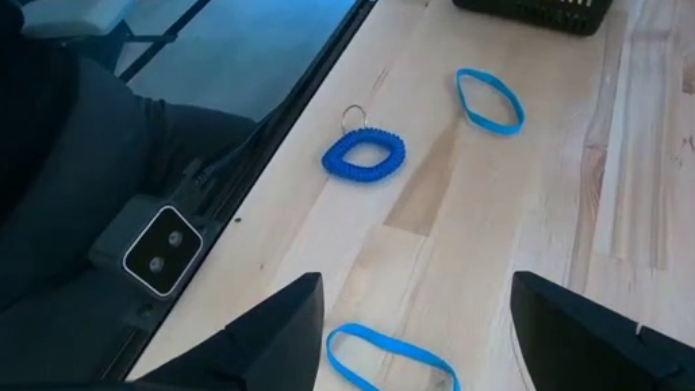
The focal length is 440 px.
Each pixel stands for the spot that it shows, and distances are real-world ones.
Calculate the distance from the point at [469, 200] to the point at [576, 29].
19.1cm.
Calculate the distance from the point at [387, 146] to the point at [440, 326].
13.6cm.
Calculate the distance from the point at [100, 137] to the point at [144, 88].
144.3cm.
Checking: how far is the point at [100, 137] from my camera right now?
56.5cm.
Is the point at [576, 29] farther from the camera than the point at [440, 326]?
Yes.
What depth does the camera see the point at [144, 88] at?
186.3cm.
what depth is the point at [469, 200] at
28.1cm.
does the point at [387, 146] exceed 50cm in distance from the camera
No.
